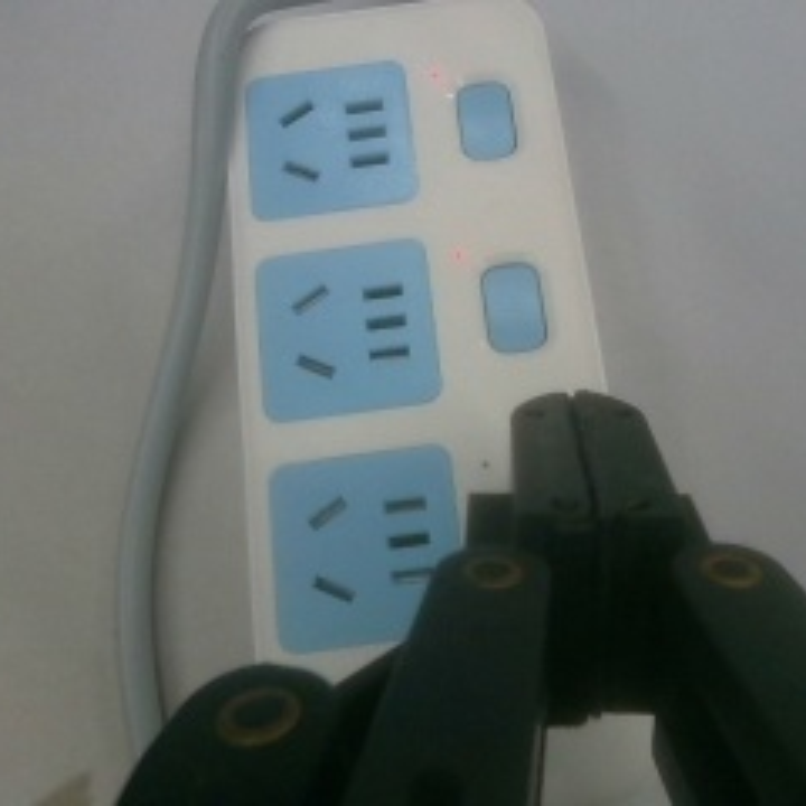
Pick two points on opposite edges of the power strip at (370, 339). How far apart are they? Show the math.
Physical size ≈ 6.8 cm
Edges: (240, 347), (593, 327)
Size in the image = √((593 - 240)² + (347 - 327)²) = 354 px
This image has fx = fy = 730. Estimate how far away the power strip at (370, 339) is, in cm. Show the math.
Depth = focal length · physical size / size in the image = 730 · 6.8 / 354 = 14.0 cm
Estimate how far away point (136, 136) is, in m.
0.18
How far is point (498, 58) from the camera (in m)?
0.15
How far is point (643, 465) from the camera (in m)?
0.09
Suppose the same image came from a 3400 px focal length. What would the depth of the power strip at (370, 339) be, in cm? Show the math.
Depth = focal length · physical size / size in the image = 3400 · 6.8 / 354 = 65.3 cm
